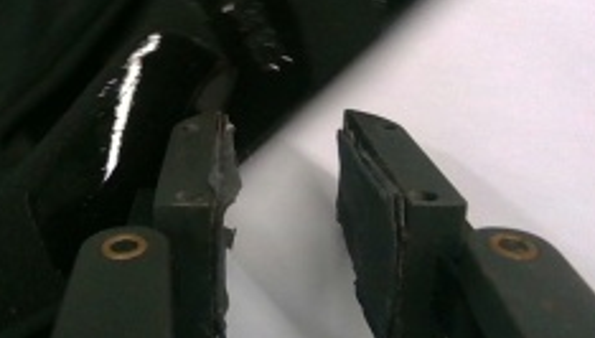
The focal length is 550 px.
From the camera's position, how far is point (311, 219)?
0.12 meters

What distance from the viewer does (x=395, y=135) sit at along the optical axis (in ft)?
0.29

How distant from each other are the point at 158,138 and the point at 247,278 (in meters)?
0.04

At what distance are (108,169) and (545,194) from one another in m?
0.09

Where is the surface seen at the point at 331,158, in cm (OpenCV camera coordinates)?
(0.7, -0.2, 12.5)

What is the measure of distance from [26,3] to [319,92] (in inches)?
3.20

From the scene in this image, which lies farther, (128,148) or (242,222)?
(242,222)

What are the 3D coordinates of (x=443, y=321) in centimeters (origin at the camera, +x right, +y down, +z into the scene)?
(1.9, 2.0, 7.6)

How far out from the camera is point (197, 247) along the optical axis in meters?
0.07

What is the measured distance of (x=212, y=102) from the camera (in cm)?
10.8

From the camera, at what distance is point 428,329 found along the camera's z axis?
0.08 m

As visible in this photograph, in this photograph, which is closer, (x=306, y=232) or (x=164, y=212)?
(x=164, y=212)

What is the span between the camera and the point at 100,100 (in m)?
0.10

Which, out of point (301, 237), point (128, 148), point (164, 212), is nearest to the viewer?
point (164, 212)

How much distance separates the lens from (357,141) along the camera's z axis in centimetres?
9.1

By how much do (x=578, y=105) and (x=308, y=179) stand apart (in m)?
0.06

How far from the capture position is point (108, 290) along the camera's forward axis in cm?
5.7

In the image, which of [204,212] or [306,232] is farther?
[306,232]

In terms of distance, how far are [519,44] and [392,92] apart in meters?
0.03

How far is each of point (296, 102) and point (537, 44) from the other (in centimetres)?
6.4

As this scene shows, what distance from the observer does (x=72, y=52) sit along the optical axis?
0.12 metres

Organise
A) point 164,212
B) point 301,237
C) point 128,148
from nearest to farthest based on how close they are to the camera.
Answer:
point 164,212 → point 128,148 → point 301,237

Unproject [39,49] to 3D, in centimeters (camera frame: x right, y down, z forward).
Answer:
(-6.1, -2.8, 12.2)
